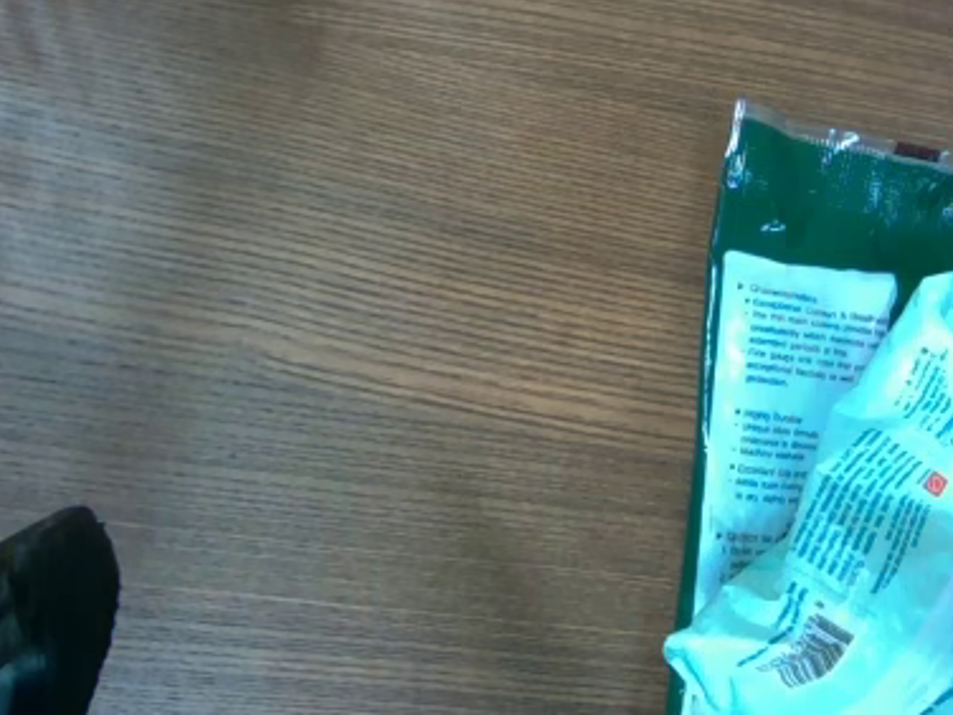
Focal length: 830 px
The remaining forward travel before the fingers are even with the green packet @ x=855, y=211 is 16.0cm.
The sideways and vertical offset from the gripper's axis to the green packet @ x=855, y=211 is 9.4cm right and 2.4cm down.
